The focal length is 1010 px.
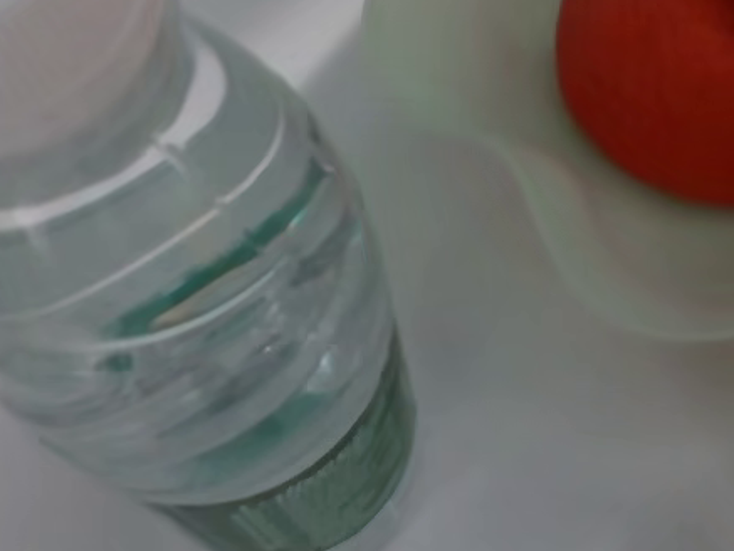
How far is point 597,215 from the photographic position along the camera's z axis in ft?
0.844

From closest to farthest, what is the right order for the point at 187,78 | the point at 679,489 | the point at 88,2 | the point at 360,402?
the point at 88,2, the point at 187,78, the point at 360,402, the point at 679,489

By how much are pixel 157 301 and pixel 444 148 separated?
167mm

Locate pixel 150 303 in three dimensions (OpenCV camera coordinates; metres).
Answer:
(-0.024, 0.003, 0.115)

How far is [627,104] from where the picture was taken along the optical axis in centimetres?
23.2

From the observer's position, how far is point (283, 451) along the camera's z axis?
14.8 centimetres

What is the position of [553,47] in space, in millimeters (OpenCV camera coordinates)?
(50, -61, 272)

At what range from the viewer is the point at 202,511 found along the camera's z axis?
16.1 centimetres

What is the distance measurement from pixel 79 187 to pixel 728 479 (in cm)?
17.5

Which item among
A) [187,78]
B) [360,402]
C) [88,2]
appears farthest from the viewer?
[360,402]

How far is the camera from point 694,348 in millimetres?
241

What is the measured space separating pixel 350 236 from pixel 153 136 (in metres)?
0.039

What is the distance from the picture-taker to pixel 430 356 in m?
0.248

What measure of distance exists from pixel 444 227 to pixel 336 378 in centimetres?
12.2

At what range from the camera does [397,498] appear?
0.235m

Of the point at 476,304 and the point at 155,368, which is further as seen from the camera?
the point at 476,304

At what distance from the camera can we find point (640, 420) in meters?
0.236

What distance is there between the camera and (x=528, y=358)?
0.803 feet

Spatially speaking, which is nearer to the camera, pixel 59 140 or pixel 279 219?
pixel 59 140

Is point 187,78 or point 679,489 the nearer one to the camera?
point 187,78

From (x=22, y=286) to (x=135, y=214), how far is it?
1.6 centimetres

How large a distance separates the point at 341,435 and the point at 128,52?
0.082m

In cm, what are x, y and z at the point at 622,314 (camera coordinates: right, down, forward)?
(6.2, 1.0, 24.7)
